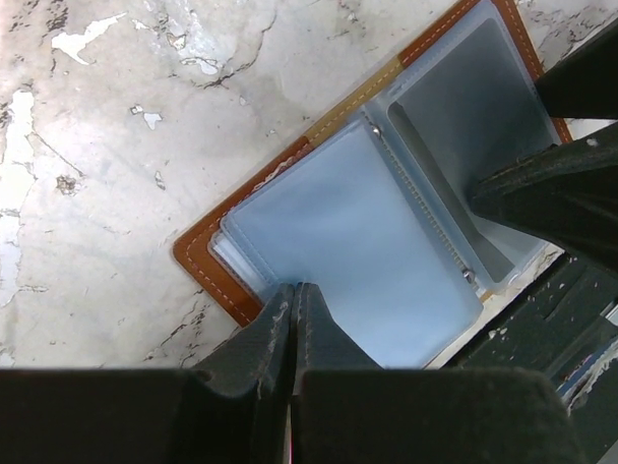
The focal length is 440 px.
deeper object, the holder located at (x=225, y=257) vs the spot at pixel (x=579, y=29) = spot at pixel (x=579, y=29)
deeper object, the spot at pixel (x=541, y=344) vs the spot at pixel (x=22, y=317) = spot at pixel (x=541, y=344)
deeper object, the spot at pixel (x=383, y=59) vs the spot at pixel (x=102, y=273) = spot at pixel (x=383, y=59)
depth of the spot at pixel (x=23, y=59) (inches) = 4.7
